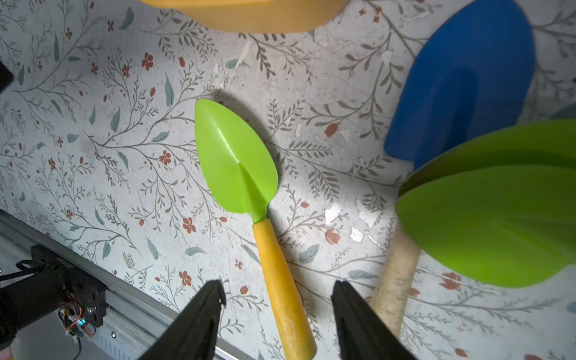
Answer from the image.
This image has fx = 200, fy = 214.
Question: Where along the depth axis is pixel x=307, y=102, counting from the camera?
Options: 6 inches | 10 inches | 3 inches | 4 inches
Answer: 6 inches

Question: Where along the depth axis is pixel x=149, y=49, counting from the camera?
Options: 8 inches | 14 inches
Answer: 8 inches

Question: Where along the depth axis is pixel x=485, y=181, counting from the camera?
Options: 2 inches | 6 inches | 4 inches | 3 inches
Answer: 4 inches

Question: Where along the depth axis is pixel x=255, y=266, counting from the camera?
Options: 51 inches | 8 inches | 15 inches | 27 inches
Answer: 8 inches

